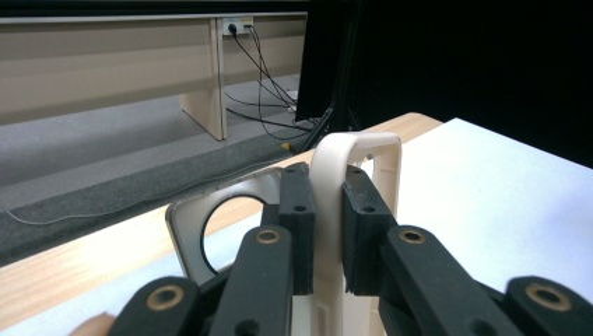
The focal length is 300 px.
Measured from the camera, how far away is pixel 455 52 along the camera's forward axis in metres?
1.073

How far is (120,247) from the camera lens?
0.337 metres

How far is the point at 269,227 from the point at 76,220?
56.89 inches

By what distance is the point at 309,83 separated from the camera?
1.556 metres

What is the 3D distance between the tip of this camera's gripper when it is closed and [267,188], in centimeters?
8.8

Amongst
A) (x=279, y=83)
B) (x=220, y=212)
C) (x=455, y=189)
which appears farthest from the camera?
(x=279, y=83)

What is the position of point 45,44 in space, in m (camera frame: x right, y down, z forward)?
(-0.933, -0.462, 1.120)

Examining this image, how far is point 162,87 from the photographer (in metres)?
1.454

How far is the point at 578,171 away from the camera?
49.5 centimetres

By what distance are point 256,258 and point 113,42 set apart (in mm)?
1493

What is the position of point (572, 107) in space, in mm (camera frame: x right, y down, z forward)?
(786, -174, 856)

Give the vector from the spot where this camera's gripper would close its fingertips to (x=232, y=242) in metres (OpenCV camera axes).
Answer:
(-0.077, 0.072, 0.209)

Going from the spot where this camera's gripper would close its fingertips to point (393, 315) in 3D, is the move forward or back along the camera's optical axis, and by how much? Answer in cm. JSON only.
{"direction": "back", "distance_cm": 4.4}

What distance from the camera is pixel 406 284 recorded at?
61mm

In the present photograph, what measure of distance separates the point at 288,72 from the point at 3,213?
1.504 meters

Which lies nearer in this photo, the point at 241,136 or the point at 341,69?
the point at 341,69

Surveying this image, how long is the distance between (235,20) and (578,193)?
4.822ft

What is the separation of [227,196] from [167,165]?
150.3 centimetres

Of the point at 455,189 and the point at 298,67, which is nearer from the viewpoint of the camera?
the point at 455,189

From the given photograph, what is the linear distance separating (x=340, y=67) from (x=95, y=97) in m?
1.107

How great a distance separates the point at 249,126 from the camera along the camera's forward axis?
195.6 cm

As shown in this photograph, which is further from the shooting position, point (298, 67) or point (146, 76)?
point (298, 67)

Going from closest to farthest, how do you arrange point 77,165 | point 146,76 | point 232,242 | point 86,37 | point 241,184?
point 241,184
point 232,242
point 86,37
point 146,76
point 77,165

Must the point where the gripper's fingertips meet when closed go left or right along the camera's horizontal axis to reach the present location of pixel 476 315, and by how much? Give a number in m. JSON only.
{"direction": "right", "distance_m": 0.019}

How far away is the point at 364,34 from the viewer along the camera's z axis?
4.468ft

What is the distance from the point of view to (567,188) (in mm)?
454

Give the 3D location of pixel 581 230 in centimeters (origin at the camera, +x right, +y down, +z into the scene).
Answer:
(36.1, 7.8, 38.1)
